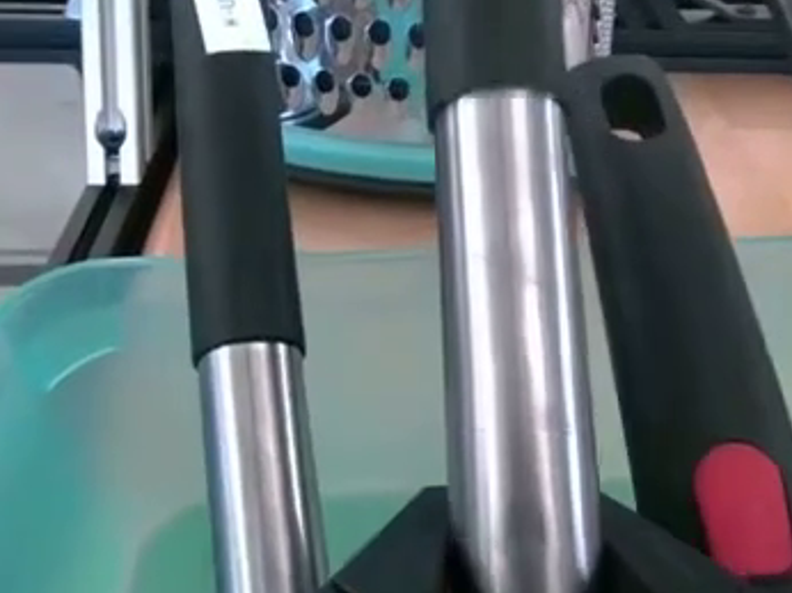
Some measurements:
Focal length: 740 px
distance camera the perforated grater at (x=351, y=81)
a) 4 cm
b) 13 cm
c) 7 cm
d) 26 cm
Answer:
d
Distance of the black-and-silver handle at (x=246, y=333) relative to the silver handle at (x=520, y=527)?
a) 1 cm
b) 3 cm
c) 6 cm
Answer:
c
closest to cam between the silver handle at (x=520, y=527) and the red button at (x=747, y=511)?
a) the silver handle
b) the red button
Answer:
a
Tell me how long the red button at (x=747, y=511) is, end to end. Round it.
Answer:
2 cm
